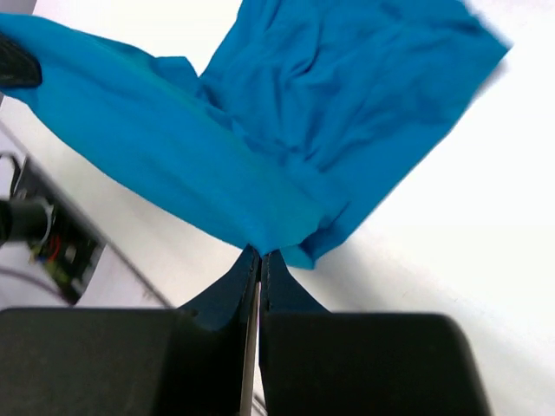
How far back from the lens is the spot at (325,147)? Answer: 29.4 cm
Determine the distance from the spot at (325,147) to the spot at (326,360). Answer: 27.5 cm
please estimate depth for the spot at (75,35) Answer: 17.1 cm
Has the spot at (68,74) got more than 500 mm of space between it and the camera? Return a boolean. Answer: False
